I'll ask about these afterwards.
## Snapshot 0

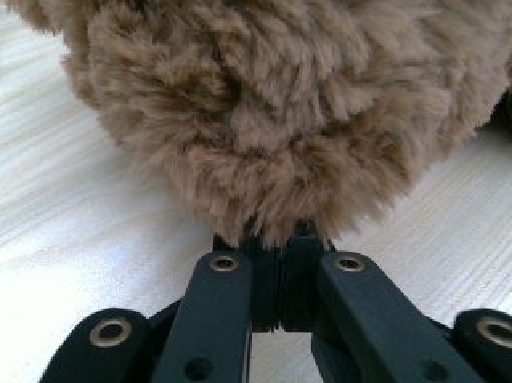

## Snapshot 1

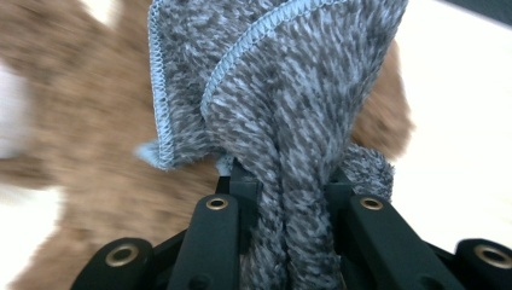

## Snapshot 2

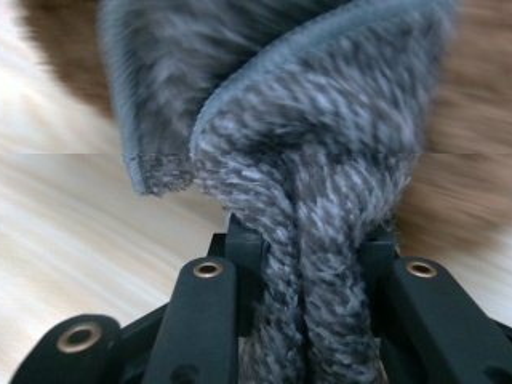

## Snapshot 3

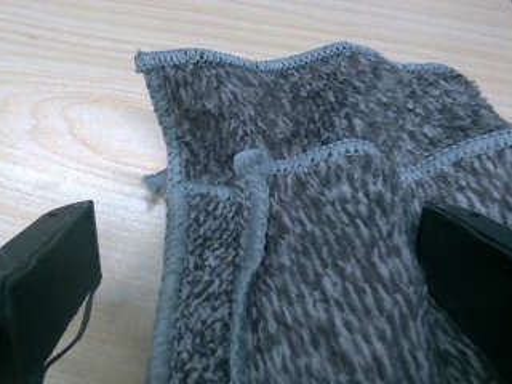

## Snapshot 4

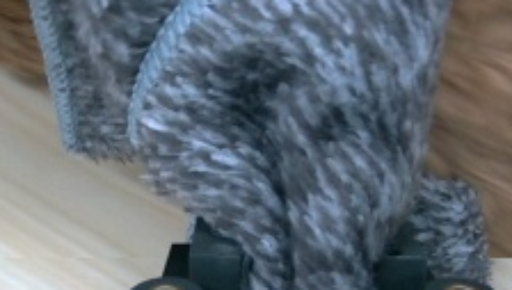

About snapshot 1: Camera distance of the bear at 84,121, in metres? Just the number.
0.234

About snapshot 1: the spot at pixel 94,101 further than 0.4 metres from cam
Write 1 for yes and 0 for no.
0

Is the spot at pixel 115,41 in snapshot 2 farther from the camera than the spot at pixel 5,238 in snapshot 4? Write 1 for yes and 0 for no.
0

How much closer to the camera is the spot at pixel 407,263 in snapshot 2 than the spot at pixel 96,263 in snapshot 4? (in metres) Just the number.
0.096

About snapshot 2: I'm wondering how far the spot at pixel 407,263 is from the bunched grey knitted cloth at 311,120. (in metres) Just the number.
0.037

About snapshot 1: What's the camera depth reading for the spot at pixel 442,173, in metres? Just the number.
0.231

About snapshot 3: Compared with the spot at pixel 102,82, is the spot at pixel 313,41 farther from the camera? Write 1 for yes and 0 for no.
1

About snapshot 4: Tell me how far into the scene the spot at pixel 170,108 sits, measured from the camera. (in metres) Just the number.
0.076

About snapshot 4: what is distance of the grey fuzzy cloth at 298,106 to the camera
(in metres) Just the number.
0.072

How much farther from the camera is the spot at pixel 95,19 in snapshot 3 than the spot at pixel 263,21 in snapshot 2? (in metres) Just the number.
0.097

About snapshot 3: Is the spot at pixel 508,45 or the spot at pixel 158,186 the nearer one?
spot at pixel 158,186

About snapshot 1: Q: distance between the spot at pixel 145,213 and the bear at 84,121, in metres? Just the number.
0.101

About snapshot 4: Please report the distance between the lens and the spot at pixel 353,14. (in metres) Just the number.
0.070

